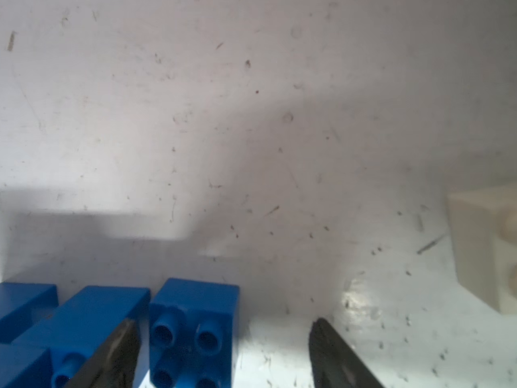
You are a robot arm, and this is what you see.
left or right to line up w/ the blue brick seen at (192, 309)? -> Left
